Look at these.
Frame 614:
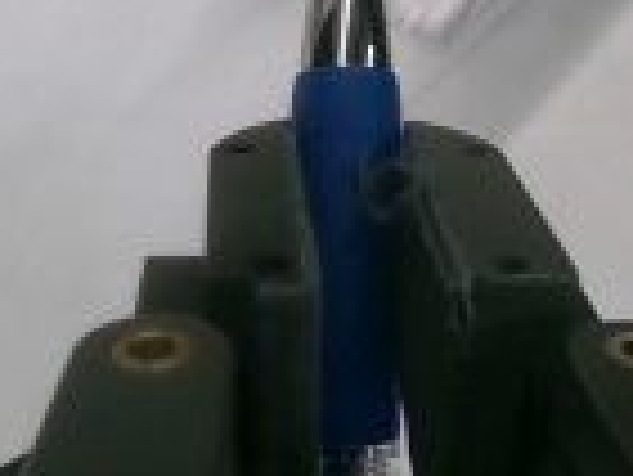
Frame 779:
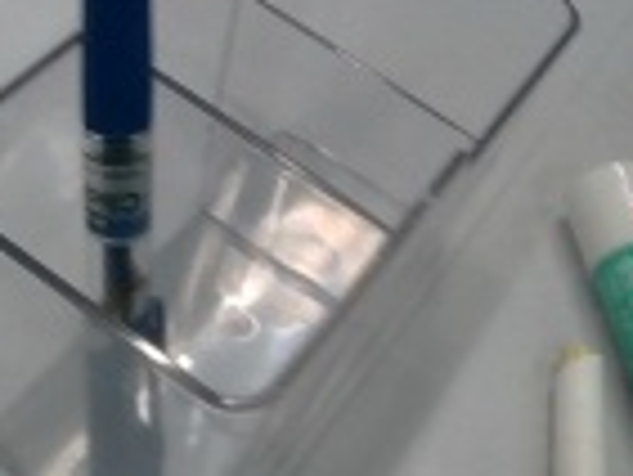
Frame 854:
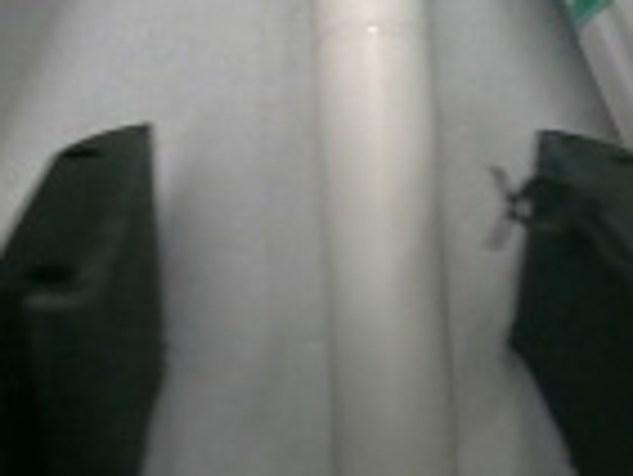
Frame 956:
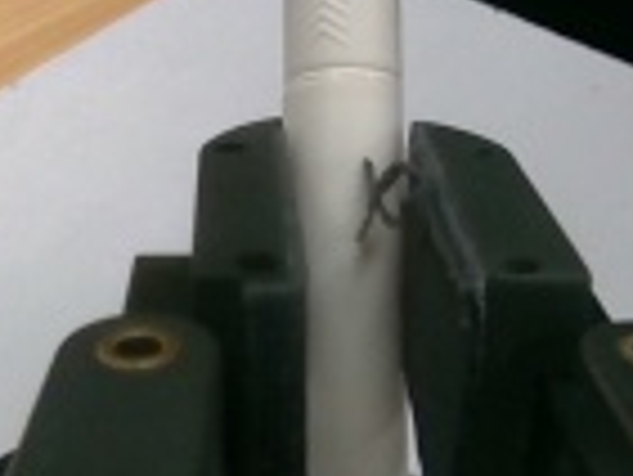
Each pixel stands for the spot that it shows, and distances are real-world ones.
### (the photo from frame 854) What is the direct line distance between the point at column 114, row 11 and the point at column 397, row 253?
2 inches.

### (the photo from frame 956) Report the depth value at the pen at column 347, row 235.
4 inches.

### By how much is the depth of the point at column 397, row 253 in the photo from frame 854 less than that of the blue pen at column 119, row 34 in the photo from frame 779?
2 inches.

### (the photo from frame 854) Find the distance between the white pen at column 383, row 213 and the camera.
4 inches.

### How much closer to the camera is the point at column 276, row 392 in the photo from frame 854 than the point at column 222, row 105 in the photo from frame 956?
11 inches.

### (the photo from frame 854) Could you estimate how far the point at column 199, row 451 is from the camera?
4 inches.

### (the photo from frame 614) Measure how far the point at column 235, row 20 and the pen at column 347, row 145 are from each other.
5 inches.

